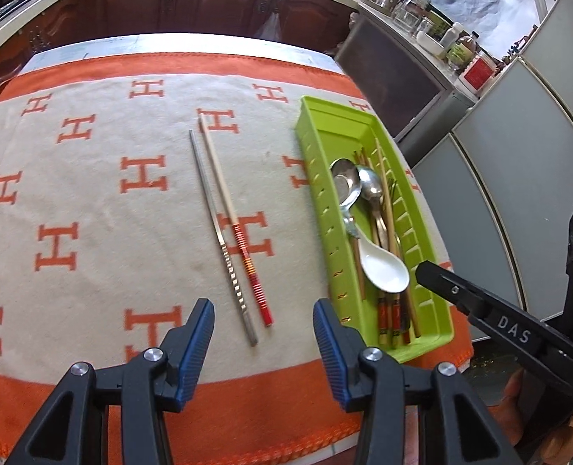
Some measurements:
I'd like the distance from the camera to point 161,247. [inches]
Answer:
Approx. 7.7 inches.
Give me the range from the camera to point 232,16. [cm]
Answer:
Approx. 74.1 centimeters.
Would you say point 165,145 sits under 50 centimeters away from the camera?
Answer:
Yes.
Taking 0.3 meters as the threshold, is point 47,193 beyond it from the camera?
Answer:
No.
